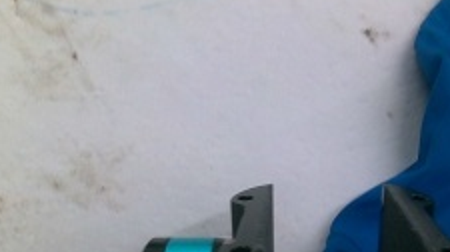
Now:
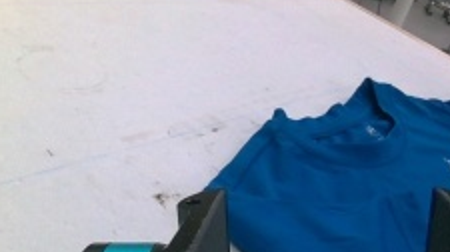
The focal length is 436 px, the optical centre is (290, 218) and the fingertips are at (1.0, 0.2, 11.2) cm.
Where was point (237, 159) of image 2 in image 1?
out of view
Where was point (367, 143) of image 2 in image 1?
out of view
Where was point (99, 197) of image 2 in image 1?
[308, 24]
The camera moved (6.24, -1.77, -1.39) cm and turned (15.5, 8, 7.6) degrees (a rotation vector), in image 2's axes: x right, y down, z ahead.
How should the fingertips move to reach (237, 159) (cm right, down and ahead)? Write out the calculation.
Match in image 1: out of view, so can't triangulate
Estimated depth ≈ 24.5 cm
Right of the camera = (x - centre x) · depth / focal length = (237 - 290) · 24.5 / 436 = -3.0 cm
Down from the camera = (y - centre y) · depth / focal length = (159 - 218) · 24.5 / 436 = -3.3 cm
Offset = (right, down, depth) - fingertips = (-3.0, -3.3, 24.5) - (1.0, 0.2, 11.2) = (-4.0, -3.5, 13.3) cm
Would the fingertips close on that exact spot? no
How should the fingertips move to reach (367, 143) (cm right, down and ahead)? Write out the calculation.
Match in image 1: out of view, so can't triangulate
Estimated depth ≈ 29.9 cm
Right of the camera = (x - centre x) · depth / focal length = (367 - 290) · 29.9 / 436 = 5.3 cm
Down from the camera = (y - centre y) · depth / focal length = (143 - 218) · 29.9 / 436 = -5.1 cm
Offset = (right, down, depth) - fingertips = (5.3, -5.1, 29.9) - (1.0, 0.2, 11.2) = (4.3, -5.3, 18.7) cm
Would the fingertips close on that exact spot? no
